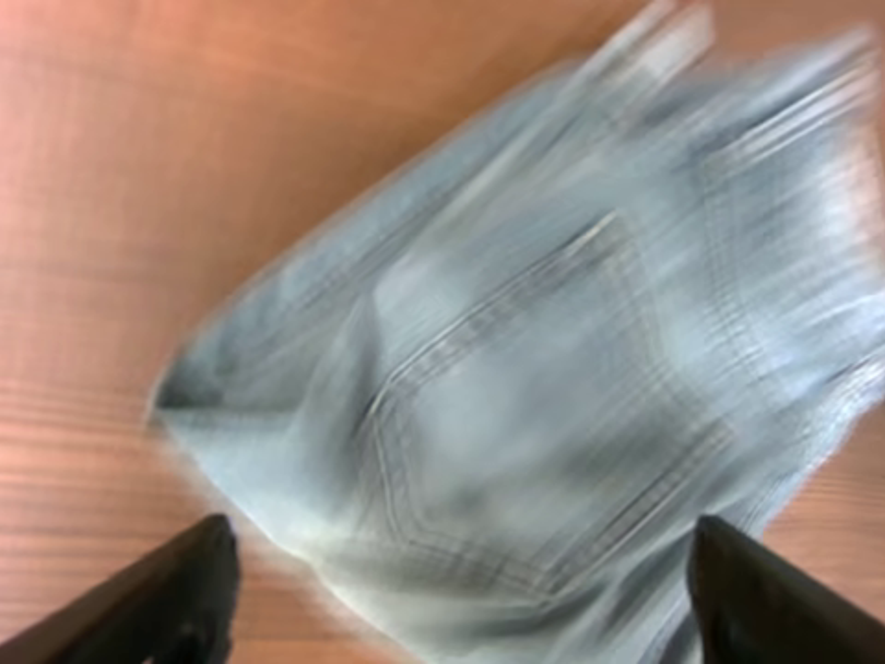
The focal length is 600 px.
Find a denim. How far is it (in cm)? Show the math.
Position in the image: (568, 349)
Edges: (335, 601), (876, 60)
Span in the image = sqrt((876 - 335)**2 + (601 - 60)**2) = 765 px
Physical span ~ 36.1 cm
Depth = focal length * physical span / span in the image = 600 * 36.1 / 765 = 28.3 cm
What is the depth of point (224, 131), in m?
0.205
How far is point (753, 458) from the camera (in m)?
0.310
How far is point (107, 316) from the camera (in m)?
0.203
